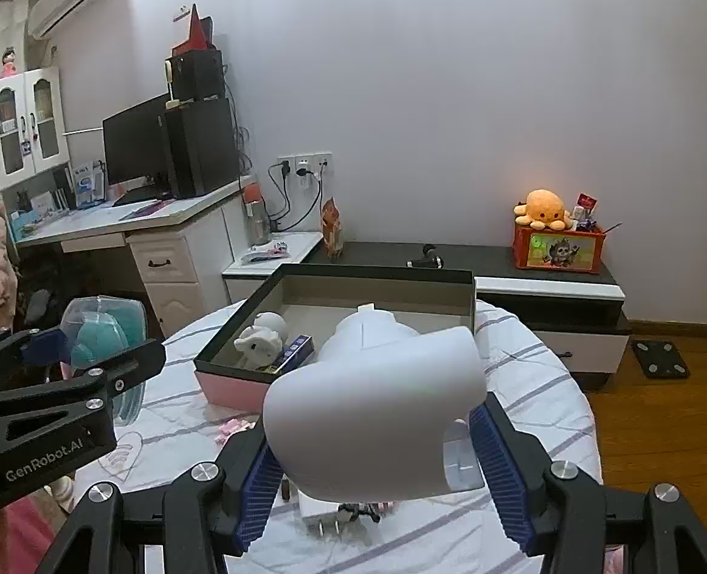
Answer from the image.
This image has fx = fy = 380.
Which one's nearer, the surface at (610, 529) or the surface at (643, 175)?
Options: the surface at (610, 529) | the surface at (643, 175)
the surface at (610, 529)
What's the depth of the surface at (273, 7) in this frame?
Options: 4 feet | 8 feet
4 feet
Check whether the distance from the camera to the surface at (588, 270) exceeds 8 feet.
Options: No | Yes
No
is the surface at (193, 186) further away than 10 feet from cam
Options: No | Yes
No
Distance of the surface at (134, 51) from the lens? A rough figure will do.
5 feet
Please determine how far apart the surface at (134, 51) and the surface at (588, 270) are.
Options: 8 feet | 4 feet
8 feet
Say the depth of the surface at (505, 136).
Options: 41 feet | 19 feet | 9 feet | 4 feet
4 feet
